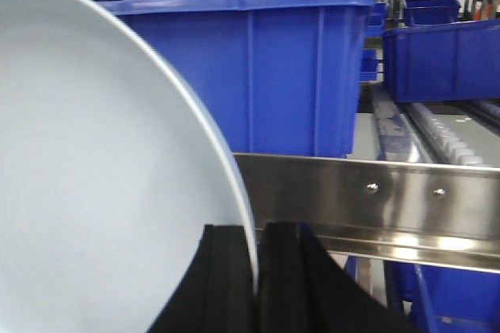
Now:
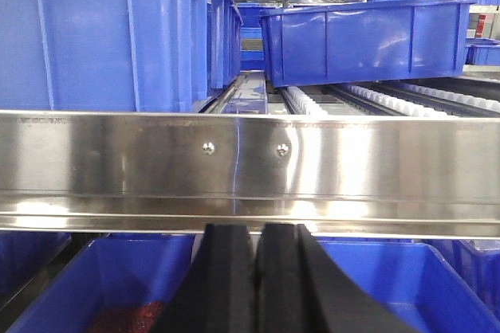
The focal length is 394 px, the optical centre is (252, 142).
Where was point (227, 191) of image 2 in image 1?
[385, 224]
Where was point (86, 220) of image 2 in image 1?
hidden
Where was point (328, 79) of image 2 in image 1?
[456, 95]
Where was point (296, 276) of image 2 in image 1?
on the gripper
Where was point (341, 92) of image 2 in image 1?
[470, 109]
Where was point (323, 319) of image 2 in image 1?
on the gripper
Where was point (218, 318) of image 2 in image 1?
on the gripper
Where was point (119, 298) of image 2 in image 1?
hidden
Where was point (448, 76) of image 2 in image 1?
out of view
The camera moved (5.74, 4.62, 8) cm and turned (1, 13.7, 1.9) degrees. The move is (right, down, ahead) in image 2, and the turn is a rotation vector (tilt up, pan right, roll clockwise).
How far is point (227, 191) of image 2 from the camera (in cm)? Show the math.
Same point in image 1: (385, 224)
Lens distortion: small
Corrected for the turn = (385, 224) rotated by (-1, -13.7, -1.9) degrees = (289, 224)
Parallax in x = 289 - 227 = 62 px
Pixels from centre = 289 - 252 = 37 px
Depth = (focal length × move right - pixels from centre × move ahead) / parallax = (394 × 5.74 - 37 × 8) / 62 = (2261.56 - 296) / 62 = 1965.56 / 62 = 31.7 cm
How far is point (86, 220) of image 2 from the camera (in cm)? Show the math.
Same point in image 1: hidden, so can't triangulate
Depth ≈ 31.8 cm
